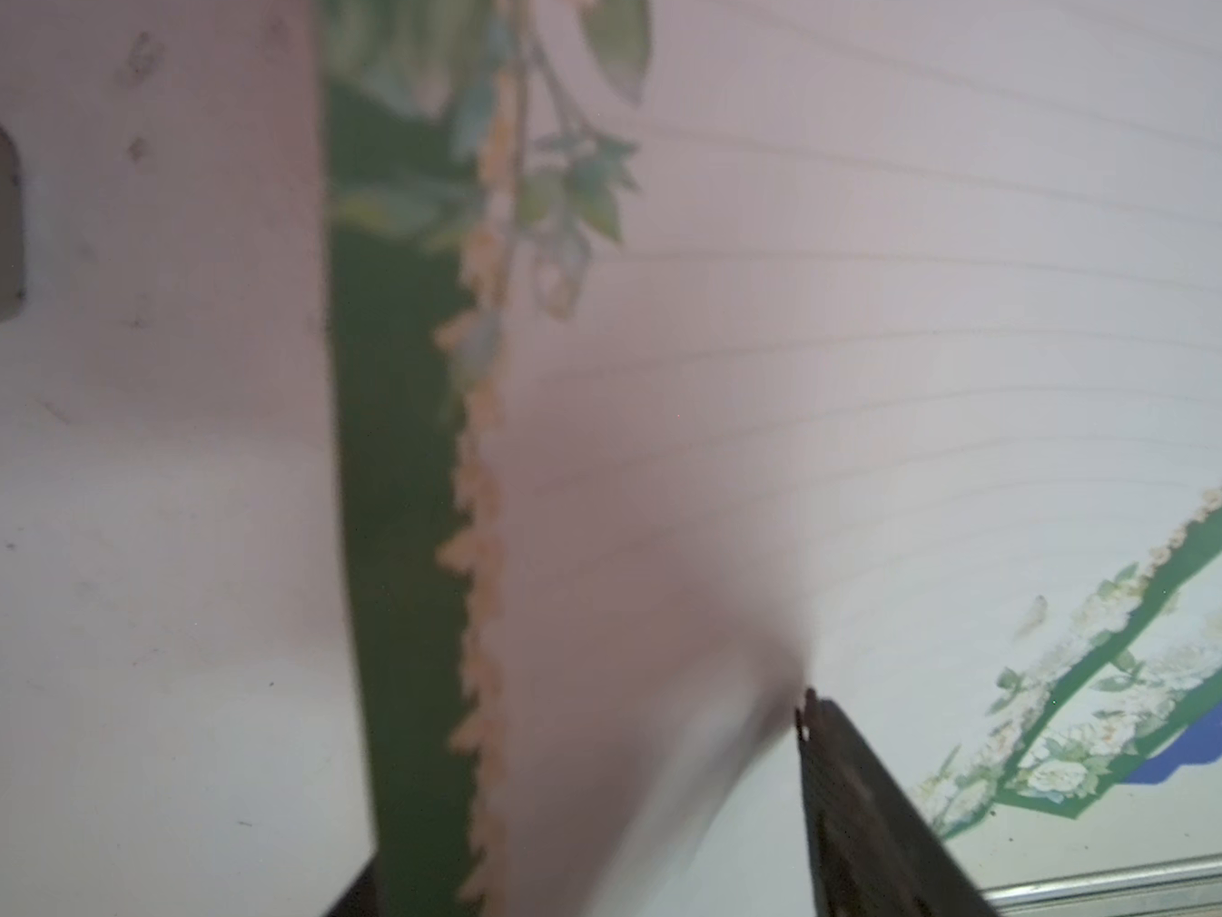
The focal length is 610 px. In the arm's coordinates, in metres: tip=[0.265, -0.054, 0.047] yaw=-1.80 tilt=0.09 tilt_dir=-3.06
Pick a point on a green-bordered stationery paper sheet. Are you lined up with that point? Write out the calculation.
Green-bordered stationery paper sheet: pixel (1083, 144)
Spot straight below the gripper: (649, 549)
Gap right in the picture ~ 0.048 m
Gap up in the picture ~ 0.079 m
Picture right, in the arm's axes = (cos(yaw), sin(yaw)) = (cos(-1.80), sin(-1.80)) = (-0.227, -0.974)
Picture up, in the arm's axes = (-sin(yaw), cos(yaw)) = (0.974, -0.227)
Move = gap right * picture right + gap up * picture up = 0.048 * (-0.227, -0.974) + 0.079 * (0.974, -0.227) = (0.066, -0.065) m
New position = tip + move = (0.265, -0.054) + (0.066, -0.065) = (0.331, -0.119) m
Distance to move = sqrt(0.066**2 + (-0.065)**2) = 0.093 m
Lined up (within 0.02 m)? 0.093 >= 0.02, so no
